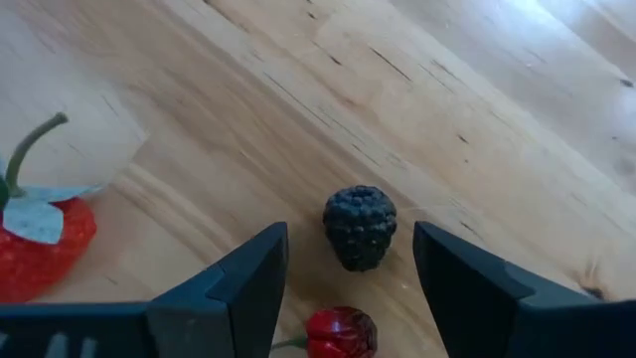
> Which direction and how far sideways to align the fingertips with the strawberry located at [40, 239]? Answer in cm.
Probably 7.8 centimeters to the left.
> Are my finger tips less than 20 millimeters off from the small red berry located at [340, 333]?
No.
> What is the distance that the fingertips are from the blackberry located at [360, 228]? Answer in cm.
Estimated at 1.3 centimeters.
